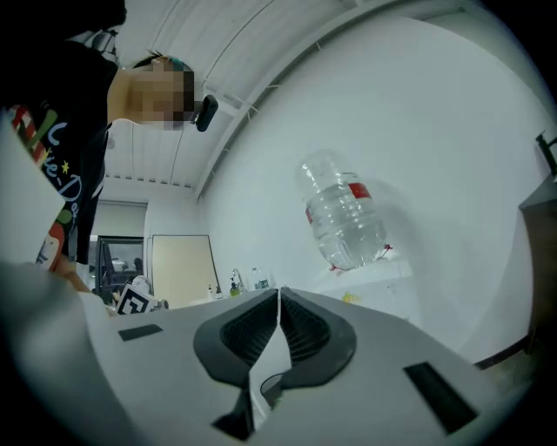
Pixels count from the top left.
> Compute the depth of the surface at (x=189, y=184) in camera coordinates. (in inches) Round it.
Approximately 99 in.
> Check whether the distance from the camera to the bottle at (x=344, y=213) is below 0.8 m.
Yep.
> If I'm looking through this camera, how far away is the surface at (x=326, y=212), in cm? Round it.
Approximately 39 cm.
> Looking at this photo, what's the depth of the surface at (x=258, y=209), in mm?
Approximately 1149 mm.
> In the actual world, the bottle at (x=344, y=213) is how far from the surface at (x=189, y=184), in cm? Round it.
Approximately 317 cm.
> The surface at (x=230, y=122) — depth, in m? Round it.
Approximately 1.59 m.
